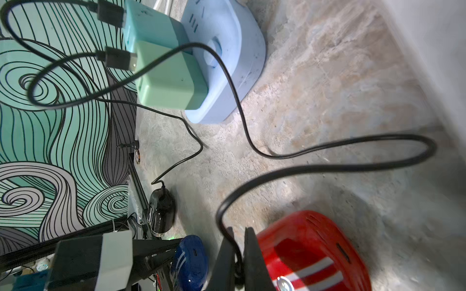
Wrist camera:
Question: Suppose the pale-blue power strip stays put and the black shaver at pixel (161, 214) gets nudged toward it. Seen from the camera, does the black shaver at pixel (161, 214) slide right or left?
Answer: right

Question: Poking the black shaver at pixel (161, 214) so it drifts toward the pale-blue power strip: right or left side, as the camera sees it?
Answer: left

Question: Put a dot at the midpoint of the red shaver at pixel (310, 252) and the green adapter: is the green adapter to the dot's right or left?
Answer: left

Question: The red shaver at pixel (310, 252) sits toward which compass direction, east or west, if this photo was taken with the camera level and looking south?
Answer: west

